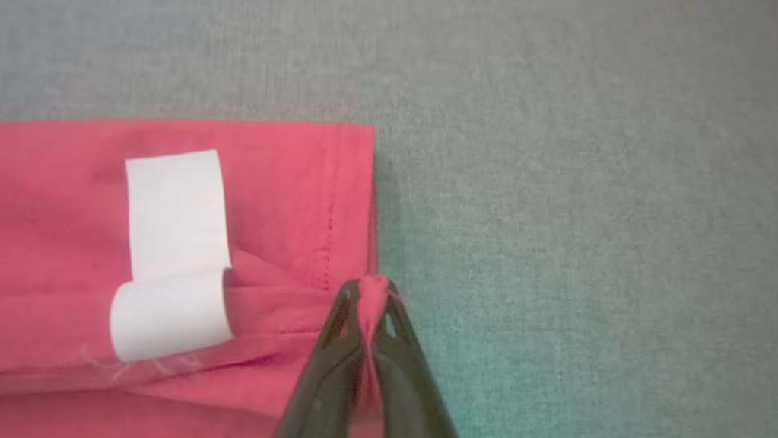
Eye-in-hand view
- required jaw opening for the white label near [176, 214] (m): 0.026
